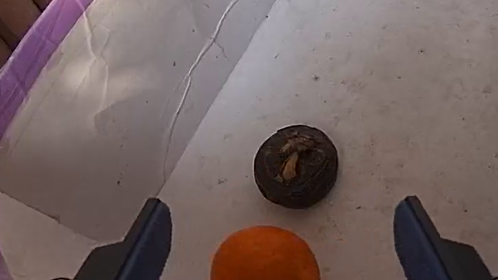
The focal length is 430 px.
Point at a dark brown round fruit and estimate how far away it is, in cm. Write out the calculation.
Position in the image: (295, 162)
Opposite edges: (254, 167), (337, 167)
Apparent span = 337 - 254 = 83 px
True span: about 3.9 cm
Distance from the camera = focal length * true span / apparent span = 430 * 3.9 / 83 = 20.2 cm
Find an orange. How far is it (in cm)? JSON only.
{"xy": [264, 274], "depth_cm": 14.6}
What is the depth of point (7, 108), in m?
0.137
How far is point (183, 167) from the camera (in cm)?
23.3
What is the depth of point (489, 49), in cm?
22.0
